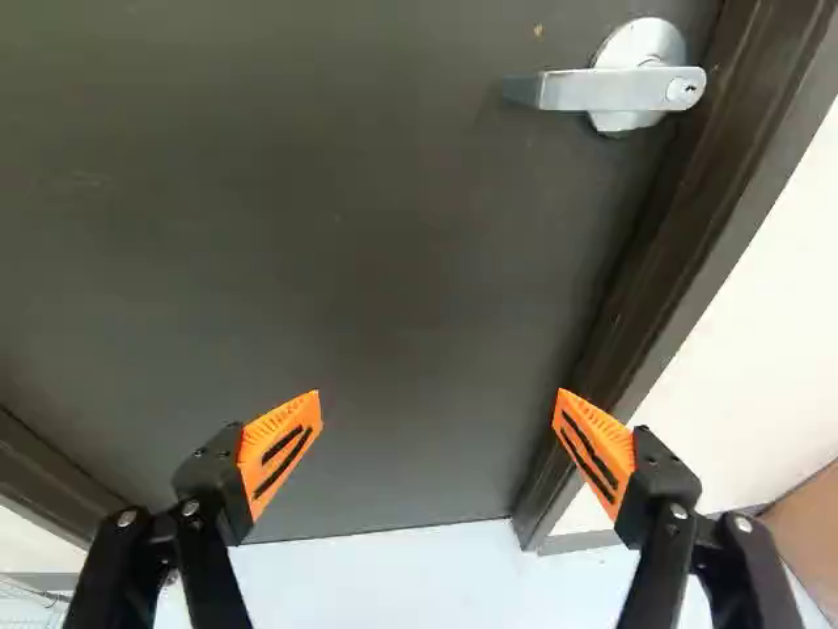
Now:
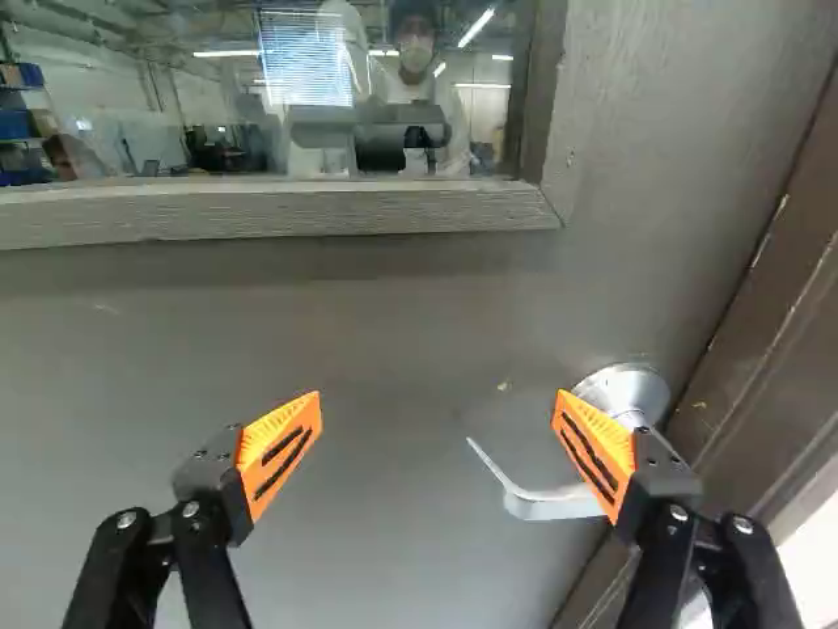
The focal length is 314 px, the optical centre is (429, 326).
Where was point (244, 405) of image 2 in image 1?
[311, 26]
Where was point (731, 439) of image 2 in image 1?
[738, 83]
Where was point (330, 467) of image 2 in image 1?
[379, 130]
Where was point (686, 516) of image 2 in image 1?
on the gripper
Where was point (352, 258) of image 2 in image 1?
out of view
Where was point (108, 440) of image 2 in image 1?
[195, 68]
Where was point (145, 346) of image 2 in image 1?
out of view
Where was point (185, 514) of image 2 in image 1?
on the gripper
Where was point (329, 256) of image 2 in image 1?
out of view
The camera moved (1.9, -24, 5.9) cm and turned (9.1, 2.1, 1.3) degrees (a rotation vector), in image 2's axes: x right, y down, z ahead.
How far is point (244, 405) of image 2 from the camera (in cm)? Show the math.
Match in image 1: (311, 26)
Lens distortion: small
Without the rotation = (311, 26) rotated by (-9.1, -2.1, -1.3) degrees = (308, 109)
Parallax in y = 109 - 405 = -296 px
Pixels from centre = 109 - 326 = -217 px
Depth = (focal length * move down - pixels from centre * move ahead) / parallax = (314 * (-24) - (-217) * 5.9) / (-296) = (-7536 - (-1280.3)) / (-296) = -6255.7 / (-296) = 21.1 cm
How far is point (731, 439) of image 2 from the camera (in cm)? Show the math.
Match in image 1: (738, 83)
Lens distortion: too large to triangulate
Estimated depth: about 22.0 cm
